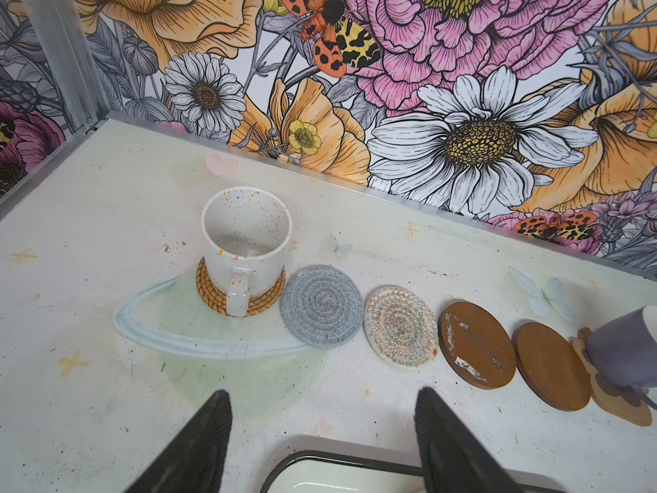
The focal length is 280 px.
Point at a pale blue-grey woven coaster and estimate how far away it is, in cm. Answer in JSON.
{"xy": [320, 303], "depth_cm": 36.3}
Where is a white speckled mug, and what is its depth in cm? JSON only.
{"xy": [246, 224], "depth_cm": 34.9}
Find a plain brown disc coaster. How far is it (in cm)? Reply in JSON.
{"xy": [475, 340], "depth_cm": 38.3}
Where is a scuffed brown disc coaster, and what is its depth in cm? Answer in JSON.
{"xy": [551, 365], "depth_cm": 39.3}
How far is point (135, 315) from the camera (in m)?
0.31
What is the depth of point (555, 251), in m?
0.57
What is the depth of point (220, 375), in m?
0.29
